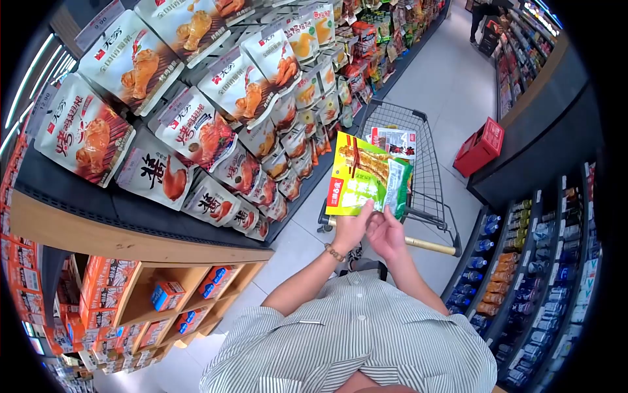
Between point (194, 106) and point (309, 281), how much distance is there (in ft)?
1.754

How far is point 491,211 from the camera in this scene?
3.872 ft

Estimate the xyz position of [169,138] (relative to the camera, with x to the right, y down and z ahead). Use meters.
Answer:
(-0.356, -0.157, 0.438)

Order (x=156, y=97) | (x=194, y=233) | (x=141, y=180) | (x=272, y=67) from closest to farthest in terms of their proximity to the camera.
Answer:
(x=156, y=97) → (x=141, y=180) → (x=272, y=67) → (x=194, y=233)

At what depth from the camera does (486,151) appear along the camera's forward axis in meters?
1.013

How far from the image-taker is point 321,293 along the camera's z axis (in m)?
0.471

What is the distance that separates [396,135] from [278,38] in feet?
3.105

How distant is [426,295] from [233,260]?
2.636 feet

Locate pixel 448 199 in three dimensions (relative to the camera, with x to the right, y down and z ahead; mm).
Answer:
(1226, 18, 1358)

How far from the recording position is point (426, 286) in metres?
0.389

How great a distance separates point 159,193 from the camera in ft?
1.657

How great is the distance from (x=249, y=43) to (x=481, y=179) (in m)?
1.857

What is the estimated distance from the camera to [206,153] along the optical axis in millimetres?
559

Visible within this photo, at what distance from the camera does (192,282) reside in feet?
2.392

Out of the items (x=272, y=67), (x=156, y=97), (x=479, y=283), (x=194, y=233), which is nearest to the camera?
(x=156, y=97)

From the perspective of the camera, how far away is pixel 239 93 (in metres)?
0.520

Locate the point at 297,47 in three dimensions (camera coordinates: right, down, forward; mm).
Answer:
(-18, -586, 627)

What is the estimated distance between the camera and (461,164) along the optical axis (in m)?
1.466

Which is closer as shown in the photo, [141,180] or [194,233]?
[141,180]

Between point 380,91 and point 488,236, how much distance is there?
172.1 centimetres

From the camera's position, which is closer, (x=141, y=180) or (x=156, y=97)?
(x=156, y=97)

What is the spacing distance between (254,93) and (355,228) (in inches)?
19.23
